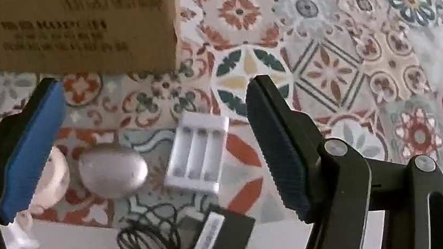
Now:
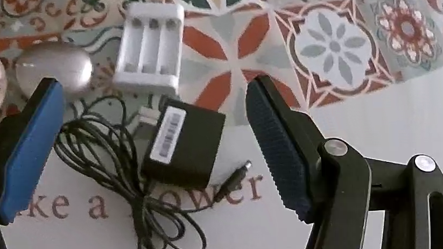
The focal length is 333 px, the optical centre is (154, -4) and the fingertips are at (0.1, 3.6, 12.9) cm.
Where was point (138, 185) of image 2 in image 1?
out of view
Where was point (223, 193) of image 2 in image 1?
out of view
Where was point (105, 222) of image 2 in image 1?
out of view
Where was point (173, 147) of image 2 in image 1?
[212, 244]
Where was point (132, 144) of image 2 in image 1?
[177, 235]
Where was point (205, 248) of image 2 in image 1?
out of view
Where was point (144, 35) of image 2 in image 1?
[193, 142]
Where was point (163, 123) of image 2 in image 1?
[206, 226]
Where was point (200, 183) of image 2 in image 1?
out of view
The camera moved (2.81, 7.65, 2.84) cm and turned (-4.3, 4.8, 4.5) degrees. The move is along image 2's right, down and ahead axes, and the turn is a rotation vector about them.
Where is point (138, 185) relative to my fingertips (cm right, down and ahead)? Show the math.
Same point in image 1: out of view, so can't triangulate
Estimated depth: about 17.2 cm
Right of the camera: about -1.0 cm
Down from the camera: about 11.1 cm
Offset = (right, down, depth) - fingertips = (-1.0, 11.1, 17.2) - (0.1, 3.6, 12.9) = (-1.1, 7.5, 4.3) cm
Between the fingers? no
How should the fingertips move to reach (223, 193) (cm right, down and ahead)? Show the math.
Same point in image 1: out of view, so can't triangulate
Estimated depth: about 17.7 cm
Right of the camera: about 4.3 cm
Down from the camera: about 12.3 cm
Offset = (right, down, depth) - fingertips = (4.3, 12.3, 17.7) - (0.1, 3.6, 12.9) = (4.2, 8.7, 4.8) cm
Between the fingers? no
